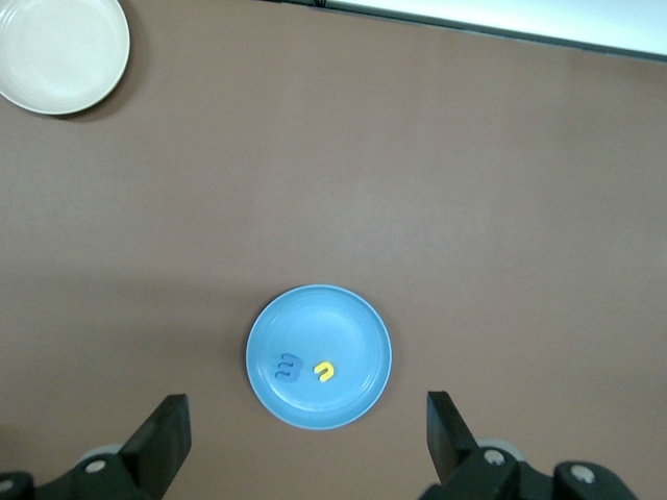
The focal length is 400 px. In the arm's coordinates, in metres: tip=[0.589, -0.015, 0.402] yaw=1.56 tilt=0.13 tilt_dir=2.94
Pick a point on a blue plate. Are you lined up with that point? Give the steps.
Blue plate: at (318, 354)
Spot straight below the gripper: (318, 299)
Gap right in the image ~ -0.001 m
Gap up in the image ~ -0.077 m
Image right, in the arm's axes = (cos(yaw), sin(yaw)) = (cos(1.56), sin(1.56)) = (0.011, 1.000)
Image up, in the arm's axes = (-sin(yaw), cos(yaw)) = (-1.000, 0.011)
Move = gap right * image right + gap up * image up = -0.001 * (0.011, 1.000) + (-0.077) * (-1.000, 0.011) = (0.077, -0.002) m
New position = tip + move = (0.589, -0.015) + (0.077, -0.002) = (0.666, -0.017) m
Distance to move = sqrt(0.077**2 + (-0.002)**2) = 0.077 m
Lined up (within 0.02 m)? 0.077 >= 0.02, so no
